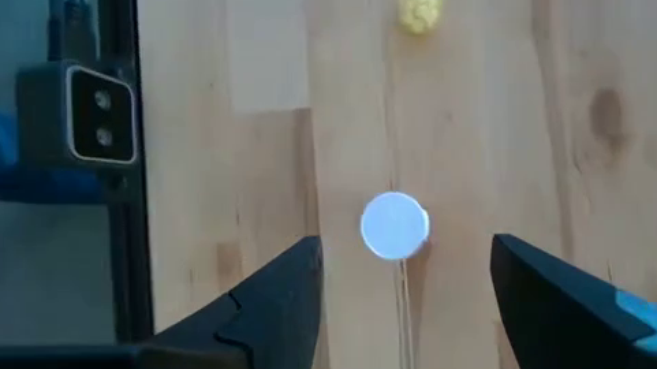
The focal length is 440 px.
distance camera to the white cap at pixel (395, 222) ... 6.9 inches
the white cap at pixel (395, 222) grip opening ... 1.0 inches
